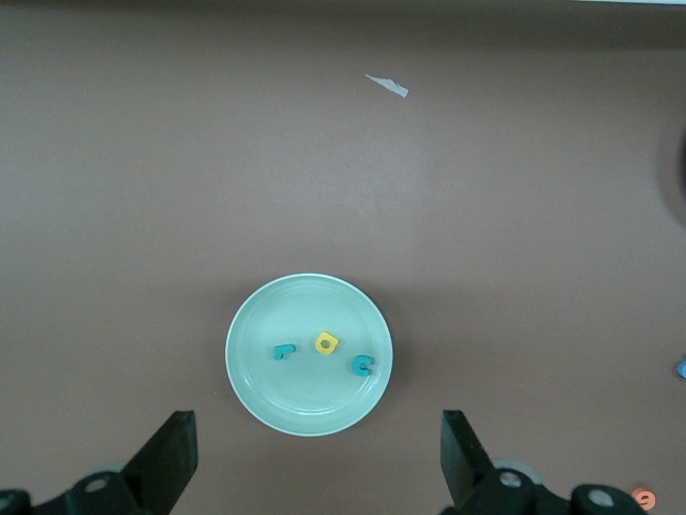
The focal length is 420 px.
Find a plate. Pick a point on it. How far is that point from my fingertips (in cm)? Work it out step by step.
Where the fingertips would meet: at (320, 419), depth ≈ 16.4 cm
Plate: at (313, 391), depth ≈ 51.5 cm
Forward = object depth − fingertip depth = 51.5 − 16.4 = 35.1 cm
Right of the fingertips ≈ -3.0 cm
Down from the fingertips ≈ 9.8 cm
Straight-line distance = √(forward² + right² + down²) = √(35.1² + (-3.0)² + 9.8²) = 36.6 cm
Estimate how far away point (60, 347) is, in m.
0.516
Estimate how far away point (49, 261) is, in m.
0.507
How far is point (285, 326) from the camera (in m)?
0.510
